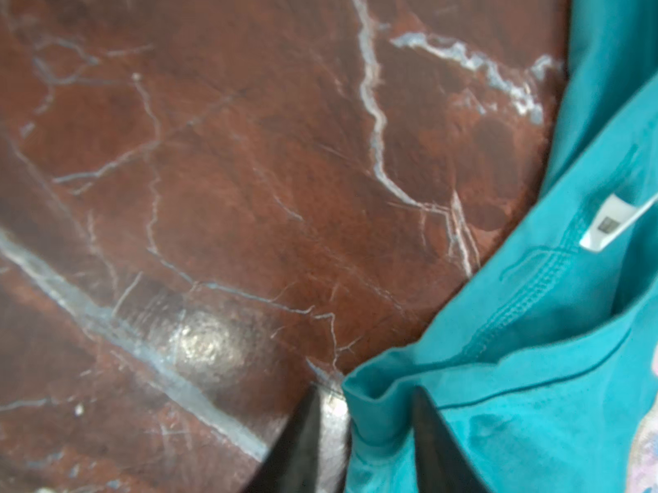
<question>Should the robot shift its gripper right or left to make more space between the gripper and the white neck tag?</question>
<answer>left</answer>
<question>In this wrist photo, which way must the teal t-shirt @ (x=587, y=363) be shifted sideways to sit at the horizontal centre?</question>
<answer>left</answer>
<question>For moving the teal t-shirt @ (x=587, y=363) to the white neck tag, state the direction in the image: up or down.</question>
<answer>up</answer>
